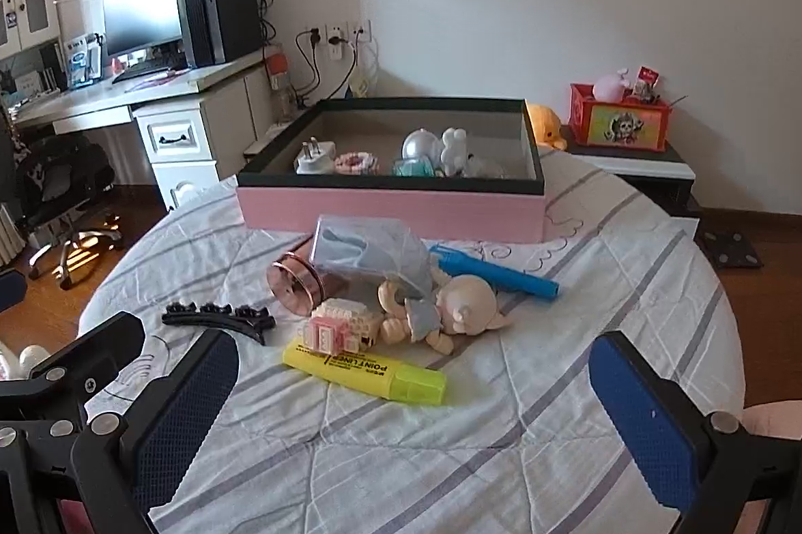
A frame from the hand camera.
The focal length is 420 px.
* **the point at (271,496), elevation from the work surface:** 0.0 inches
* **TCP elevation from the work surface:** 4.3 inches
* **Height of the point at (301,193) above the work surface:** 1.5 inches
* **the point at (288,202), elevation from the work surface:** 1.1 inches
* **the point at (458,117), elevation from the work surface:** 1.3 inches
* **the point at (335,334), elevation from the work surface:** 1.0 inches
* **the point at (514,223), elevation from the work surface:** 0.6 inches
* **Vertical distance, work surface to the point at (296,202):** 1.1 inches
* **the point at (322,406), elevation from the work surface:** 0.0 inches
